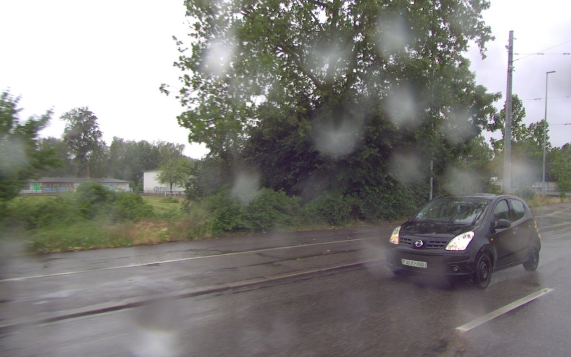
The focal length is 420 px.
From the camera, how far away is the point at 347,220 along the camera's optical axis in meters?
15.5

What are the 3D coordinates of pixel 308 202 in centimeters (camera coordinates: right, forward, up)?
(81, 1512, -85)

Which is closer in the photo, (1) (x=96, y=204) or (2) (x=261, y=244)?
(2) (x=261, y=244)

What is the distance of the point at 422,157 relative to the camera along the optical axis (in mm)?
16949

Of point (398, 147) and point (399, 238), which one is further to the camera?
point (398, 147)

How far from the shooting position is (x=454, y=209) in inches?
341

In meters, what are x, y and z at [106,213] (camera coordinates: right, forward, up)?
(-5.23, 12.02, -0.98)

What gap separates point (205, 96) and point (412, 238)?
7138 millimetres

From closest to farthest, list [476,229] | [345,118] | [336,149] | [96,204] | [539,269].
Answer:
1. [476,229]
2. [539,269]
3. [96,204]
4. [336,149]
5. [345,118]

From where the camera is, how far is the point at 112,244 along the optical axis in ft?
30.8

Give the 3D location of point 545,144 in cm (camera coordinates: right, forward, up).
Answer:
(2663, 4423, 335)

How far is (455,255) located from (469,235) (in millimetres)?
480

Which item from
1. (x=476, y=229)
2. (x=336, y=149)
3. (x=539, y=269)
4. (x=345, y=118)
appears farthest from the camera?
(x=345, y=118)

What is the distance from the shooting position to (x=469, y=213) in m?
8.46

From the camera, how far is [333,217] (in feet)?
48.7

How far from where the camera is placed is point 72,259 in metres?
7.90

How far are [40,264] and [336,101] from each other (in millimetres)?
10707

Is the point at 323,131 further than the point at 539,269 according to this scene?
Yes

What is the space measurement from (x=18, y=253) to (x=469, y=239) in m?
8.27

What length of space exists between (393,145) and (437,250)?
34.1 ft

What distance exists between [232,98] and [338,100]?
19.3 ft

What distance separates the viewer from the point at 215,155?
65.2 feet

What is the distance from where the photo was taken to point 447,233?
6750 mm
